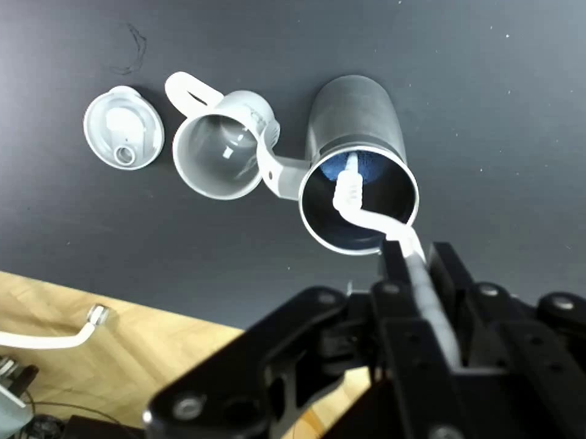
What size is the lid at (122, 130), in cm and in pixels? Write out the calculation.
Actual span ≈ 8.8 cm
Edges: (97, 156), (149, 104)
Span in pixels = √((149 − 97)² + (156 − 104)²) = 74 px
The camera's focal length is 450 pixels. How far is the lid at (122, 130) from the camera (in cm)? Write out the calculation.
Depth = focal length × actual span / span in pixels = 450 × 8.8 / 74 = 53.5 cm
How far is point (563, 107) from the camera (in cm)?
51.2
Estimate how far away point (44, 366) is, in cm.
167.6
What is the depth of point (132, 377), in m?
1.70
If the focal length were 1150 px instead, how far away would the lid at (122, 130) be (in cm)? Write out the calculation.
Depth = focal length × actual span / span in pixels = 1150 × 8.8 / 74 = 136.8 cm
